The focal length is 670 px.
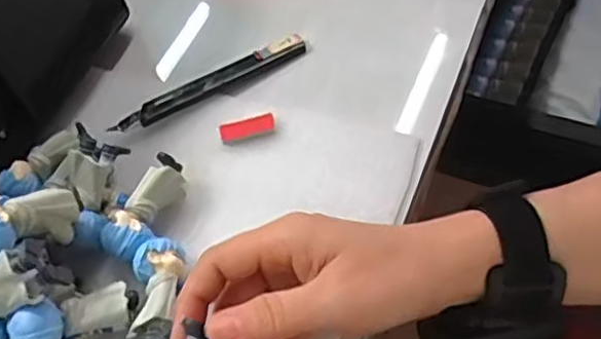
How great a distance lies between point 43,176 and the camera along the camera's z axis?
40.2 centimetres

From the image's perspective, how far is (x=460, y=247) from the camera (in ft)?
0.969

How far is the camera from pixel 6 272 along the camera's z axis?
1.000 ft

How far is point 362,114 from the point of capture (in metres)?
0.420

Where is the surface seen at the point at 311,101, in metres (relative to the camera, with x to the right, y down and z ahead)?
(0.007, -0.044, 0.431)

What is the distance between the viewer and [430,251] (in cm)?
29.0

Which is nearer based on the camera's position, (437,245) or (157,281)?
(437,245)

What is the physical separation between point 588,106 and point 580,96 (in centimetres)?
1.1

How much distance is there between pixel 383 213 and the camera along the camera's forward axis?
0.378m

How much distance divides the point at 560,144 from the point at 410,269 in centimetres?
34.5

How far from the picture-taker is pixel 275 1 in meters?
0.489

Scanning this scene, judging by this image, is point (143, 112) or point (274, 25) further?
point (274, 25)

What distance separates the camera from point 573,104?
61.8cm

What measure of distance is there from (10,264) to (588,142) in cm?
45.3

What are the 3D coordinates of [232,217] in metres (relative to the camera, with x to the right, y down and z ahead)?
(-0.039, 0.028, 0.392)

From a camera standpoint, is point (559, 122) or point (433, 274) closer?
point (433, 274)

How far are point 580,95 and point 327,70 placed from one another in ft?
0.974

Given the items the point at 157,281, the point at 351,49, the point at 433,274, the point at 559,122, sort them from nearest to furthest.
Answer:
the point at 433,274, the point at 157,281, the point at 351,49, the point at 559,122

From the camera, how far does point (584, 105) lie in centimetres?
61.8

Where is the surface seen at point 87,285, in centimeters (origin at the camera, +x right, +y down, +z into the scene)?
(-11.8, 6.4, 37.5)

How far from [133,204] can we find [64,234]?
4.1 centimetres

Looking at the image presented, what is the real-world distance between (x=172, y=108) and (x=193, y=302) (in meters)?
0.170

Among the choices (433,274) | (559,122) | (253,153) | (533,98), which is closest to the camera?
(433,274)
